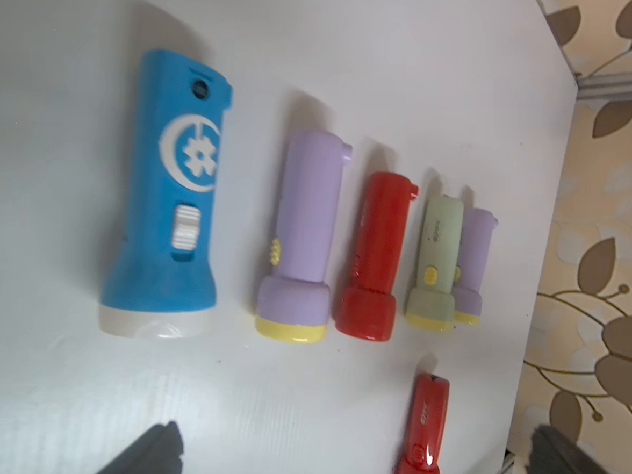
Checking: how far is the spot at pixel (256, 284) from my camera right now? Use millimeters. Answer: About 239 millimeters.
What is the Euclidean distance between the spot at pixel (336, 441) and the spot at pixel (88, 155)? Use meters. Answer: 0.274 meters
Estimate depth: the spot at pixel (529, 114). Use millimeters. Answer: The depth is 494 millimeters.
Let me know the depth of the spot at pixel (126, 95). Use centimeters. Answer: Close to 17.8 centimeters.
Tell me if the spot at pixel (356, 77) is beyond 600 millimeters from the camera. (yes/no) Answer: No.
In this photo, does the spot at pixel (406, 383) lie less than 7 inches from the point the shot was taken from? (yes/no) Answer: No.
